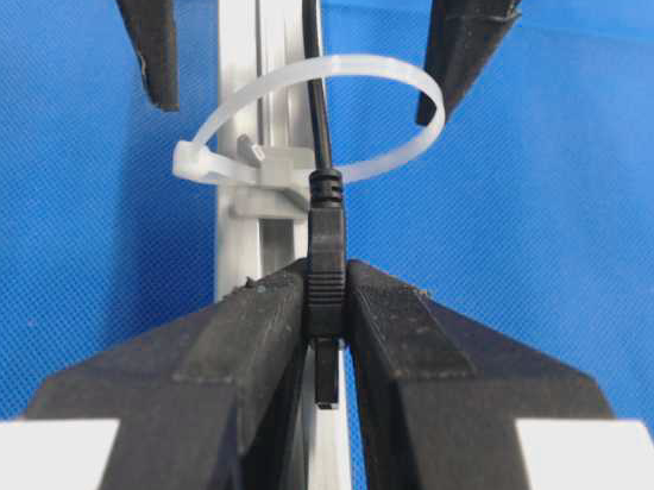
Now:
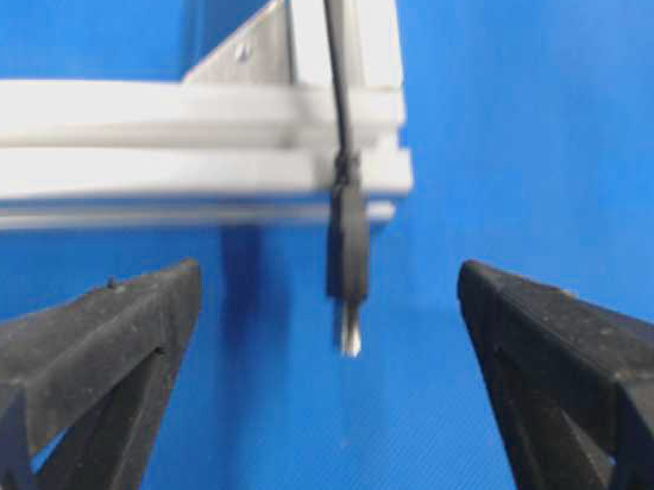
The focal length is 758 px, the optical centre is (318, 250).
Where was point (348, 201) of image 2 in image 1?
moved
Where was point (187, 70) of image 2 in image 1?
out of view
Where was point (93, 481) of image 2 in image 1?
on the gripper
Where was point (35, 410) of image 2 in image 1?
on the gripper
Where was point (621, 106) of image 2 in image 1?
out of view
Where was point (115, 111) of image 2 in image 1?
out of view
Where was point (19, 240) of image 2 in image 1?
out of view
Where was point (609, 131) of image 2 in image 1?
out of view
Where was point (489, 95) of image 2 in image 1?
out of view
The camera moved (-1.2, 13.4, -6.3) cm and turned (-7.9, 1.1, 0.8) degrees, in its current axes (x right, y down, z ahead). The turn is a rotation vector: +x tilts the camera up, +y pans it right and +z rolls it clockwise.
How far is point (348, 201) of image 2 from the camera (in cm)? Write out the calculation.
Match in image 1: it moved, so can't triangulate
Depth by eye ≈ 18.3 cm
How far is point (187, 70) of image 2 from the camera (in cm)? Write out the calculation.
Match in image 1: out of view, so can't triangulate
Depth by eye ≈ 22.7 cm
